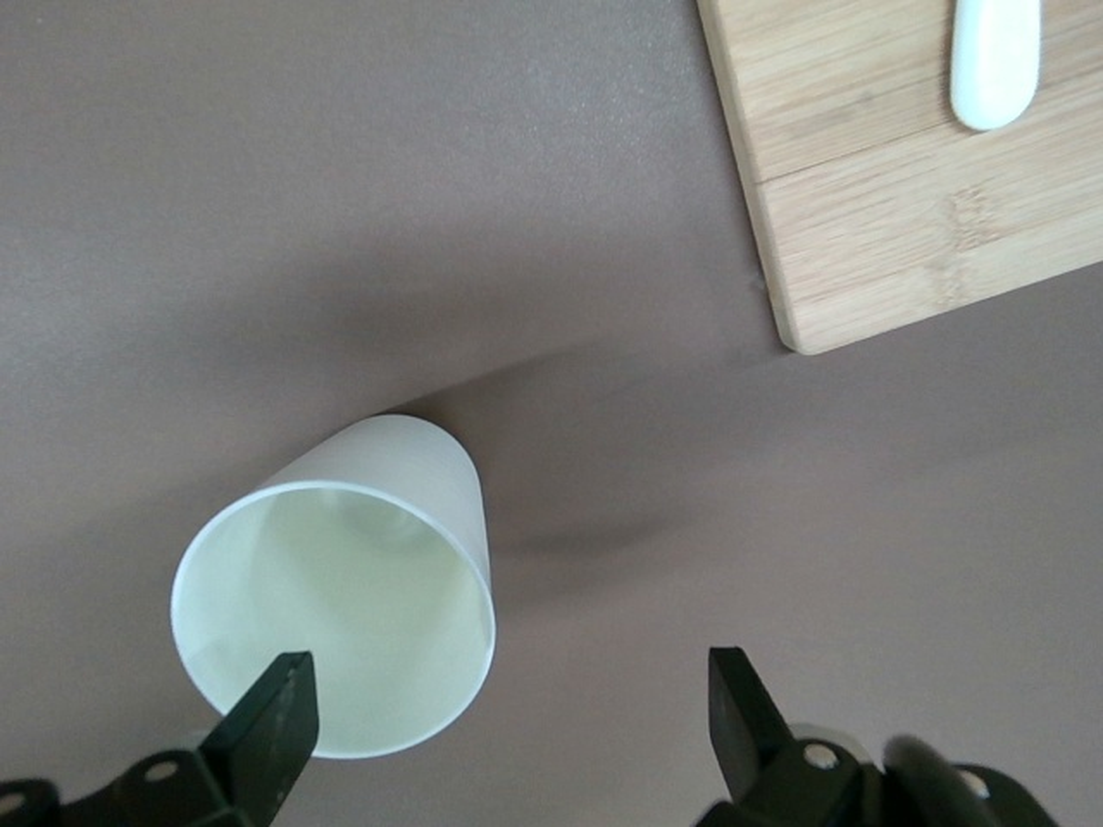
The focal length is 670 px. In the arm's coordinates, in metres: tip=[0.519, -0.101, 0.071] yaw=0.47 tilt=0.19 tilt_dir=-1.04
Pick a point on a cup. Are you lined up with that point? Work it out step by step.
Cup: at (354, 560)
Going straight down, the gripper lands at: (520, 518)
Offset right in the image ≈ -0.055 m
Offset up in the image ≈ -0.007 m
Image right, in the arm's axes = (cos(yaw), sin(yaw)) = (cos(0.47), sin(0.47)) = (0.892, 0.453)
Image up, in the arm's axes = (-sin(yaw), cos(yaw)) = (-0.453, 0.892)
Move = offset right × image right + offset up × image up = -0.055 × (0.892, 0.453) + (-0.007) × (-0.453, 0.892) = (-0.046, -0.031) m
New position = tip + move = (0.519, -0.101) + (-0.046, -0.031) = (0.473, -0.132) m
Distance to move = √((-0.046)² + (-0.031)²) = 0.055 m
Lined up (within 0.02 m)? 0.055 ≥ 0.02, so no
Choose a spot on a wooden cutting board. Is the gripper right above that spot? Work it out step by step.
Wooden cutting board: at (898, 216)
Going straight down, the gripper lands at: (520, 518)
Offset right in the image ≈ 0.114 m
Offset up in the image ≈ 0.103 m
Image right, in the arm's axes = (cos(yaw), sin(yaw)) = (cos(0.47), sin(0.47)) = (0.892, 0.453)
Image up, in the arm's axes = (-sin(yaw), cos(yaw)) = (-0.453, 0.892)
Move = offset right × image right + offset up × image up = 0.114 × (0.892, 0.453) + 0.103 × (-0.453, 0.892) = (0.055, 0.144) m
New position = tip + move = (0.519, -0.101) + (0.055, 0.144) = (0.574, 0.043) m
Distance to move = √(0.055² + 0.144²) = 0.154 m
Lined up (within 0.02 m)? 0.154 ≥ 0.02, so no
